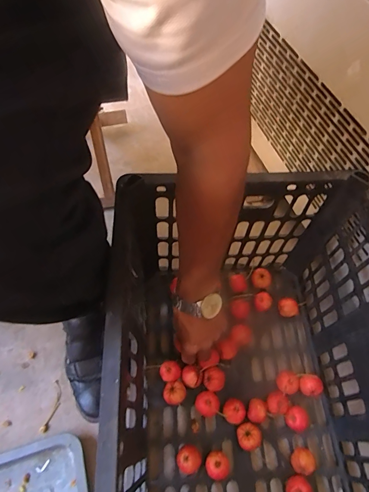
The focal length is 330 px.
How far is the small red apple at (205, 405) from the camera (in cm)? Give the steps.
Edges: (207, 390), (207, 417)
Actual span ≈ 4.2 cm
Apparent span = 417 − 390 = 27 px
Depth = focal length × actual span / apparent span = 330 × 4.2 / 27 = 51.3 cm
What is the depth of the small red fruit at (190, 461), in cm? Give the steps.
Edges: (188, 444), (188, 475)
Actual span ≈ 4.4 cm
Apparent span = 475 − 444 = 31 px
Depth = focal length × actual span / apparent span = 330 × 4.4 / 31 = 46.8 cm
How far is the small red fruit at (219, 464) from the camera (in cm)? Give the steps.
Edges: (217, 450), (217, 481)
Actual span ≈ 4.4 cm
Apparent span = 481 − 450 = 31 px
Depth = focal length × actual span / apparent span = 330 × 4.4 / 31 = 46.8 cm
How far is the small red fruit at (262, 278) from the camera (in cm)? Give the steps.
Edges: (261, 267), (261, 289)
Actual span ≈ 3.9 cm
Apparent span = 289 − 267 = 22 px
Depth = focal length × actual span / apparent span = 330 × 3.9 / 22 = 58.5 cm
